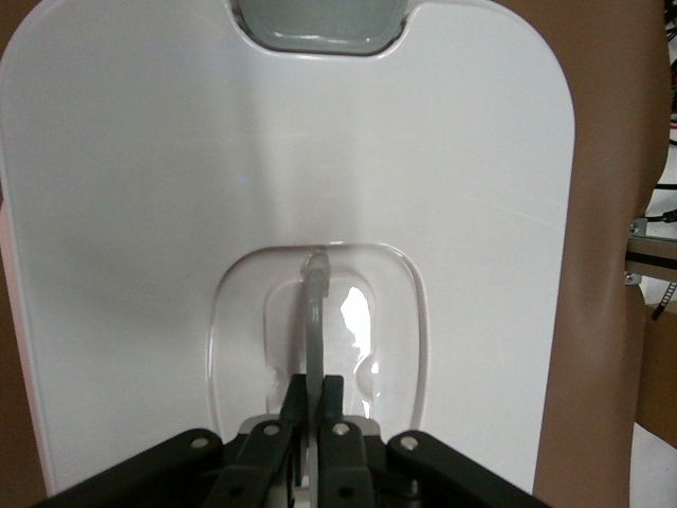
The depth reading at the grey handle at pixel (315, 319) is 15.5 centimetres.
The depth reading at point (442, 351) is 19.0 centimetres.
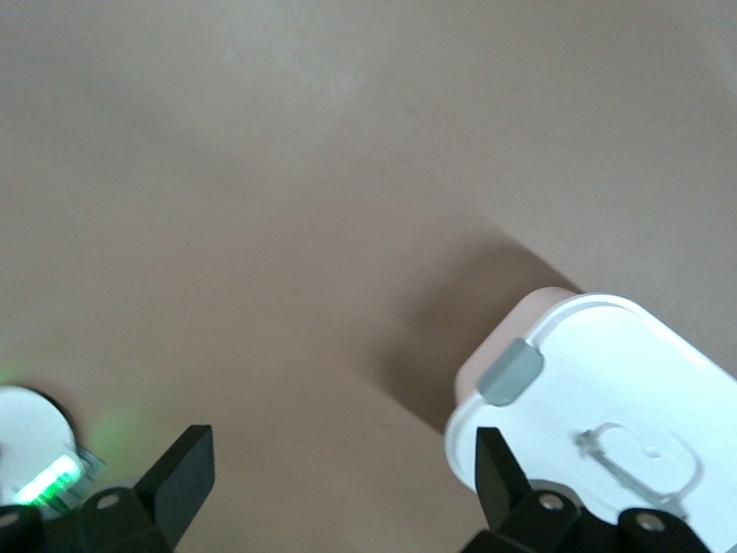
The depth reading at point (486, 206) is 52.9 centimetres.
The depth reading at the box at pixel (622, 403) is 41.7 centimetres.
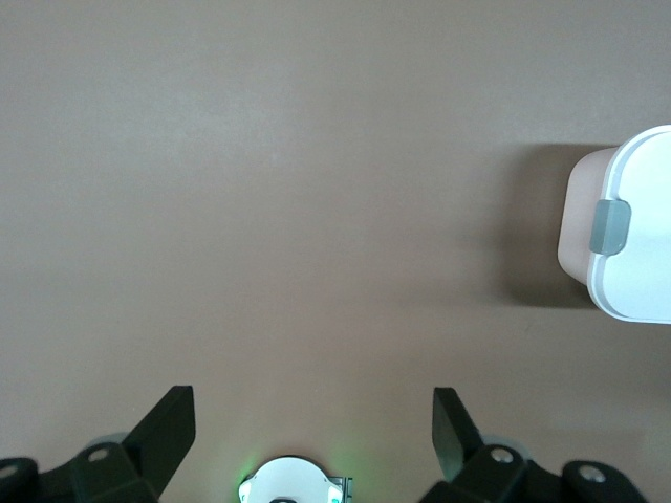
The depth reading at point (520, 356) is 68.4 centimetres.
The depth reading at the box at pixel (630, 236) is 48.3 centimetres.
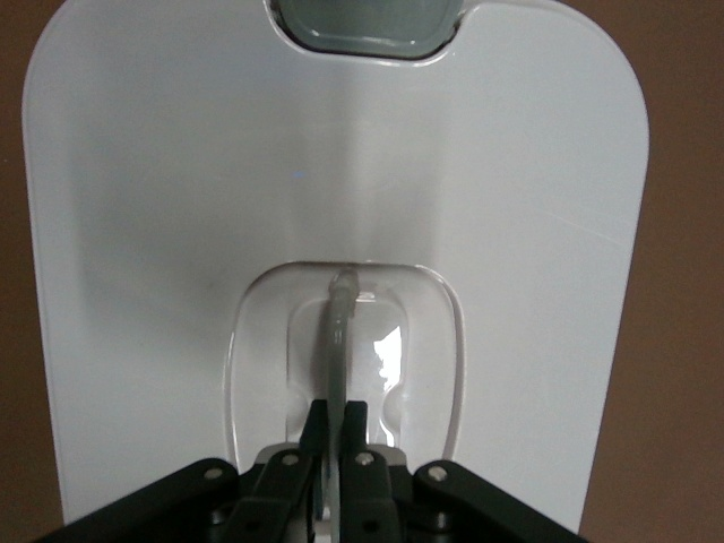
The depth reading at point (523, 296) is 18.1 centimetres.
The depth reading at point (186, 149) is 15.2 centimetres.
